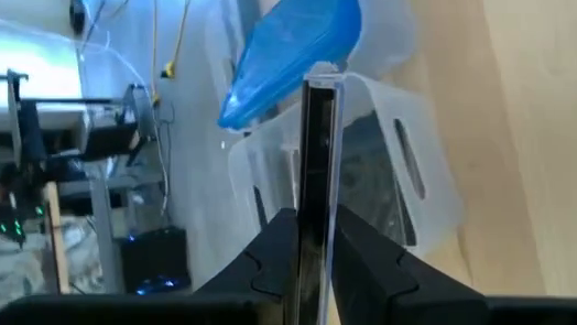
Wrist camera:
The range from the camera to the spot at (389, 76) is 32.1 centimeters.
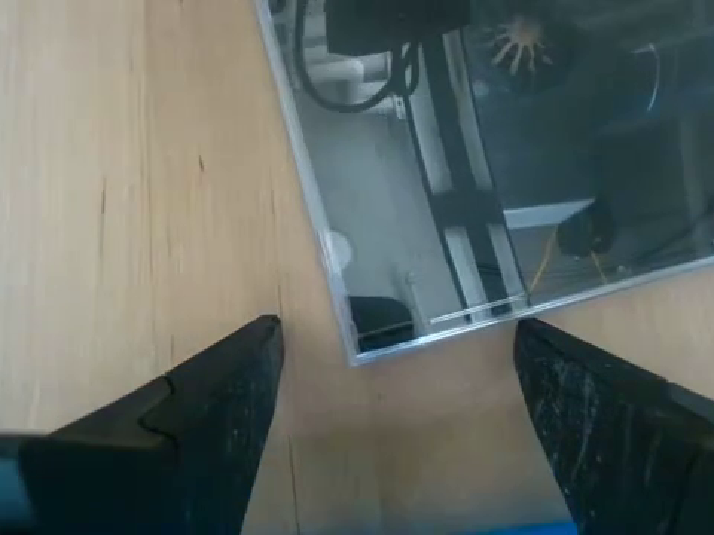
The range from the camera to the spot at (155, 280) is 10.6 centimeters.
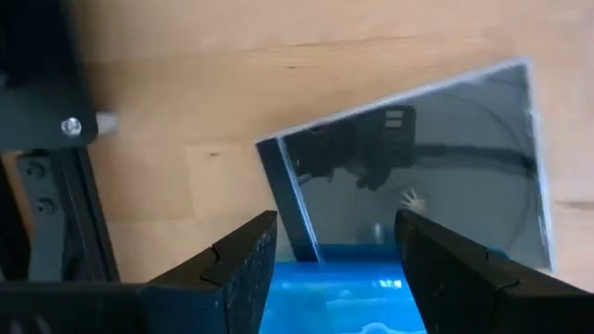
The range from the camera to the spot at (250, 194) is 18.3 centimeters.
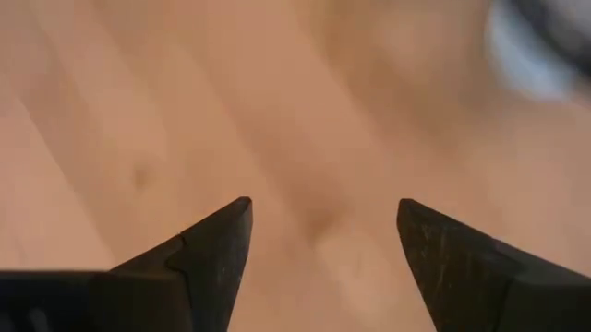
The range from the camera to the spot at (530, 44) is 22.7 centimeters.
